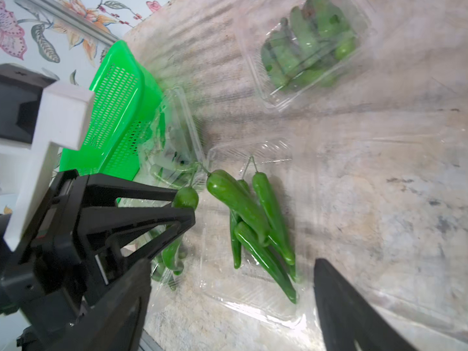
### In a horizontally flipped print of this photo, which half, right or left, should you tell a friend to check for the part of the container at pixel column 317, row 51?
Left.

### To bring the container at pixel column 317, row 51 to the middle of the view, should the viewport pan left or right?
Right.

